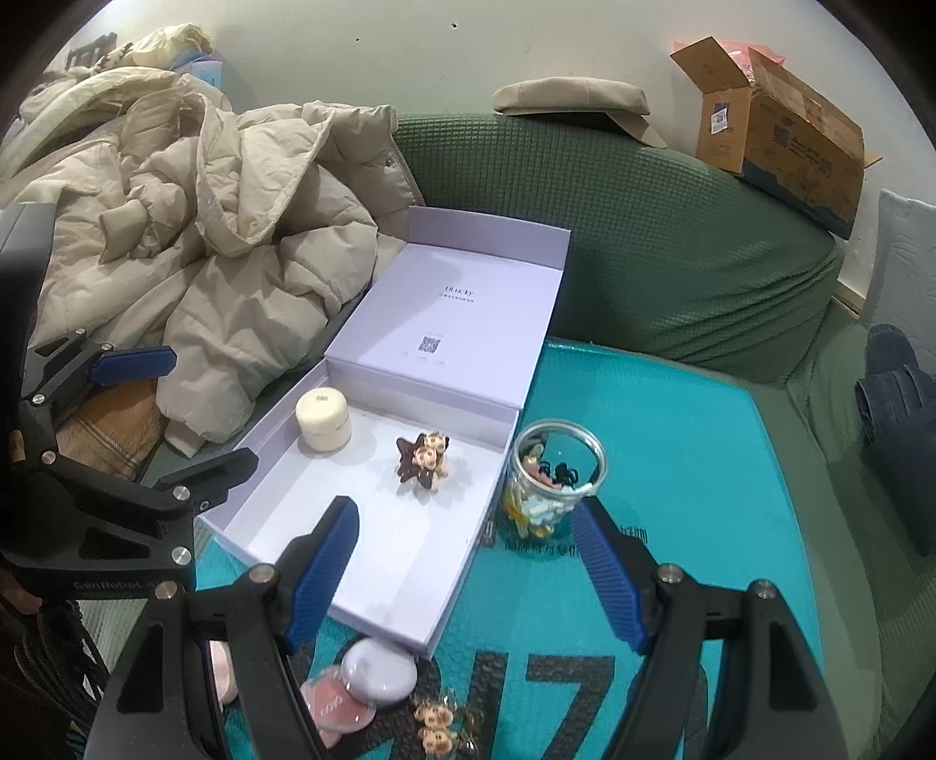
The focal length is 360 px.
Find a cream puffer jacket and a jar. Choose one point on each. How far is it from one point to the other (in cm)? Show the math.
Cream puffer jacket: at (226, 233), depth ≈ 27.1 cm
Jar: at (541, 491), depth ≈ 24.7 cm
Offset across the image ≈ 37.3 cm
Depth offset = 27.1 - 24.7 = 2.4 cm
Straight-line distance = √(offset across the image² + depth offset²) = √(37.3² + 2.4²) = 37.4 cm
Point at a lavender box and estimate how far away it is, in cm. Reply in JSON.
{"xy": [440, 346], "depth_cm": 36.9}
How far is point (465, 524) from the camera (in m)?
0.301
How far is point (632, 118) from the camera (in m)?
0.324
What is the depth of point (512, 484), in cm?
27.2
